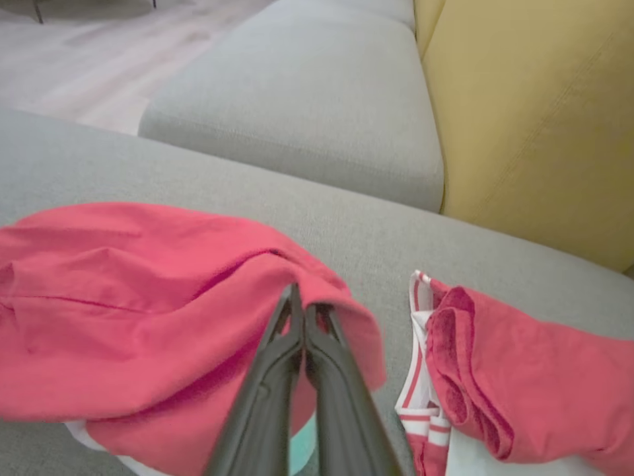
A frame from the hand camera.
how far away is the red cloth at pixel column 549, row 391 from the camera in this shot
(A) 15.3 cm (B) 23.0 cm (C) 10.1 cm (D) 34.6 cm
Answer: (B) 23.0 cm
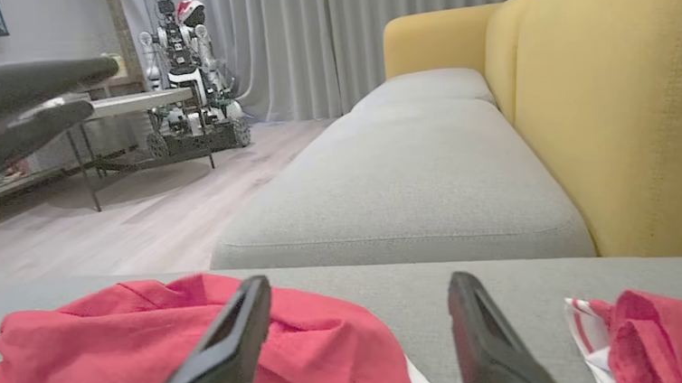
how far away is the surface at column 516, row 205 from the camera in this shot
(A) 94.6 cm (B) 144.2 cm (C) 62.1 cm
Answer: (C) 62.1 cm
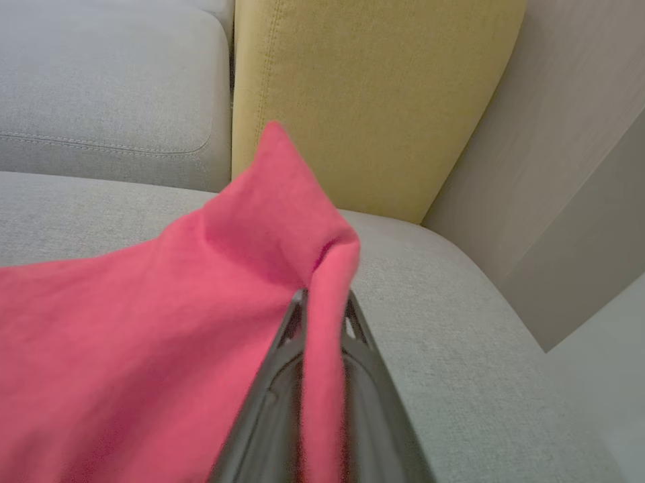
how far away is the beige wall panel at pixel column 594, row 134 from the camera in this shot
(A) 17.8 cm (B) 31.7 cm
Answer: (B) 31.7 cm
